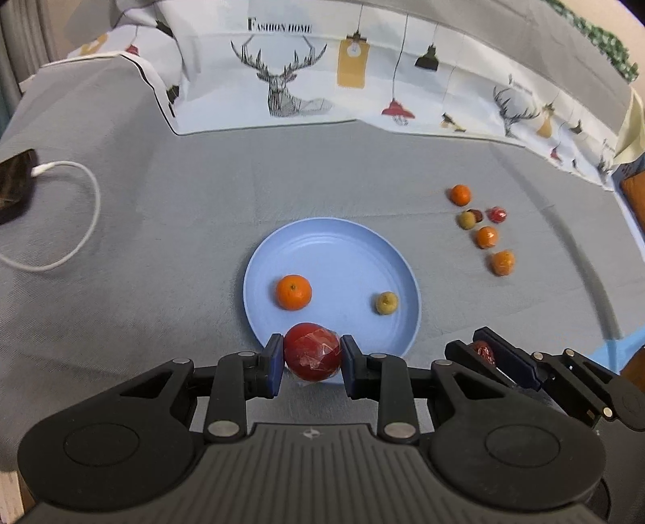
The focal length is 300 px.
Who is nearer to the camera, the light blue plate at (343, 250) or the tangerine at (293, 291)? The tangerine.
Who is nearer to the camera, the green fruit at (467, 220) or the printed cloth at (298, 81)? The green fruit.
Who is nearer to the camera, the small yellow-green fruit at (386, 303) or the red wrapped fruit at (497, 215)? The small yellow-green fruit.
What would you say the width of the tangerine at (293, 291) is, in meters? Around 0.038 m.
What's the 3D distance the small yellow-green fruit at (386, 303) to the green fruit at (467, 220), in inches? Around 8.8 in.
